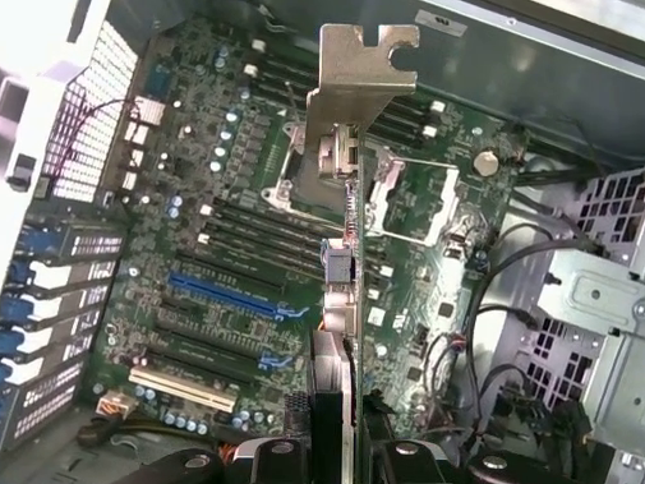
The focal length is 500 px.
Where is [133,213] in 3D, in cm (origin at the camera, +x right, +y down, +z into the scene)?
(-15.2, -2.3, 40.1)

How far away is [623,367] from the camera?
1.112 feet

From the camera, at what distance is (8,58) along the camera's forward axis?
41.4cm

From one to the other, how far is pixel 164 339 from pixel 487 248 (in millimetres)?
274

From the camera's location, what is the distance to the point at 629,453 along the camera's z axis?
284mm

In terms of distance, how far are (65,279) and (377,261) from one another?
0.23 meters

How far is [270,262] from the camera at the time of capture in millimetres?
405

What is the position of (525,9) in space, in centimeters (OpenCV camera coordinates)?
(10.5, -12.0, 26.3)

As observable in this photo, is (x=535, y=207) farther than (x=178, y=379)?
Yes

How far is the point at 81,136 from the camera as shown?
1.032 feet

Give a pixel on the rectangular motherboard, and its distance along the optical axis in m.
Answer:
[224, 199], 0.399 m

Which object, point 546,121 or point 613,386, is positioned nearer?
point 613,386

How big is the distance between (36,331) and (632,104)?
1.266ft

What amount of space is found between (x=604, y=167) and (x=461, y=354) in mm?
193

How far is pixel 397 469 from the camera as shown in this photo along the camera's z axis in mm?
98

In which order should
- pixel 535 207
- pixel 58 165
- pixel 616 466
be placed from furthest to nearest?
pixel 535 207, pixel 616 466, pixel 58 165

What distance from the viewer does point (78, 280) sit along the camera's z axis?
1.101ft

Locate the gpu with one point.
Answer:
[340, 365]

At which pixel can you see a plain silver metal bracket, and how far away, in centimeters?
(358, 70), 12.1 centimeters

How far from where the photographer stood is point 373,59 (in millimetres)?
122
